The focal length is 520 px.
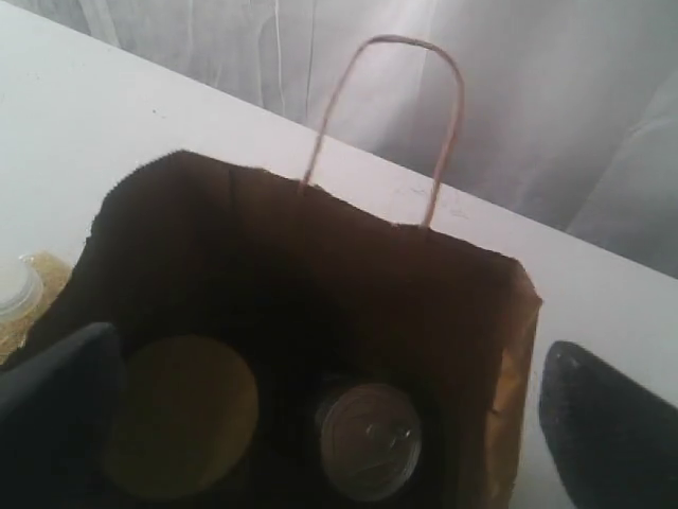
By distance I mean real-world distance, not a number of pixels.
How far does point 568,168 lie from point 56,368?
611 mm

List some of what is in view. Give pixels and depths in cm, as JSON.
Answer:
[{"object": "gold-lidded jar", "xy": [185, 414], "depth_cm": 28.2}]

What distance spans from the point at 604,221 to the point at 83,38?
73.8 centimetres

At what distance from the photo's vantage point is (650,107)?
0.509 metres

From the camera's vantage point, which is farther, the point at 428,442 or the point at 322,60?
the point at 322,60

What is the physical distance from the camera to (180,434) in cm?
27.5

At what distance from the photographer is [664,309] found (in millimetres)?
542

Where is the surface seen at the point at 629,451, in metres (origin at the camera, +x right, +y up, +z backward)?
(0.050, -0.037, -0.090)

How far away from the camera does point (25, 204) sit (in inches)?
22.36

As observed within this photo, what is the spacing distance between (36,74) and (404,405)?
0.639 m

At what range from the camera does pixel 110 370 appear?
11.3 cm

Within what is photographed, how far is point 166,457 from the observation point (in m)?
0.268

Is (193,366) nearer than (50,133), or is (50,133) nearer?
(193,366)

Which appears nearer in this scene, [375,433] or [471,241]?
[375,433]

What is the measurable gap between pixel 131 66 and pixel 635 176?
0.642 meters

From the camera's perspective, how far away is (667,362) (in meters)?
0.507

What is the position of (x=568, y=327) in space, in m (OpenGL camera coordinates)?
(0.229, -0.095, -0.523)

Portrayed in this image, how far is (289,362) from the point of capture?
406 millimetres
